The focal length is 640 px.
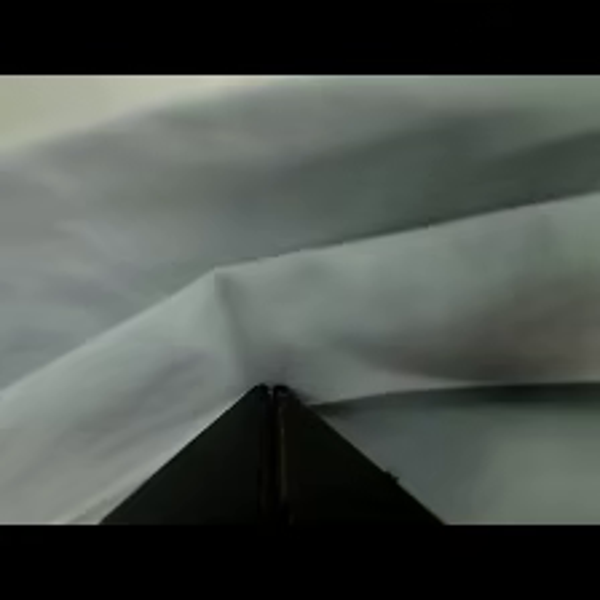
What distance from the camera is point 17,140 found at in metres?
0.17
